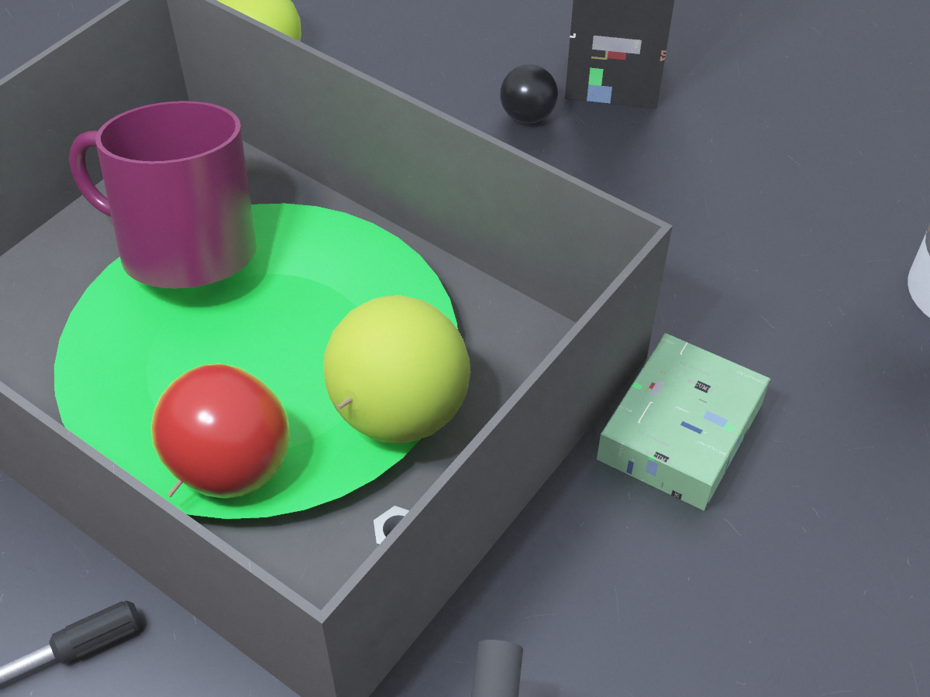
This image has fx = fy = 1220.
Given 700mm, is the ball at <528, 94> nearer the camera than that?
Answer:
No.
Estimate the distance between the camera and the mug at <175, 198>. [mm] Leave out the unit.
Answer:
716
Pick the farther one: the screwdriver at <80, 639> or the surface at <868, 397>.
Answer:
surface at <868, 397>
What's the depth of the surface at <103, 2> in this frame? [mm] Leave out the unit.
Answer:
1005
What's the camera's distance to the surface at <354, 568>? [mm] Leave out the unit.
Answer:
677
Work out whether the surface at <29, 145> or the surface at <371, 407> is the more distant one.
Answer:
surface at <29, 145>
